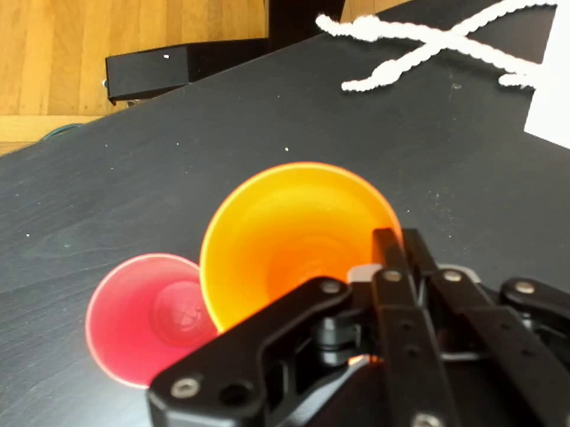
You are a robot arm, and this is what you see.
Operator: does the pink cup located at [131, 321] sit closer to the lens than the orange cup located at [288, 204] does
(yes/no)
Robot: no
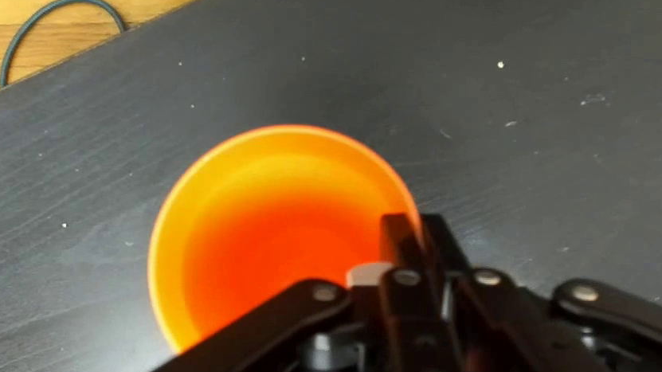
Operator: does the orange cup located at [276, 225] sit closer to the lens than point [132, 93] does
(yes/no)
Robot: yes
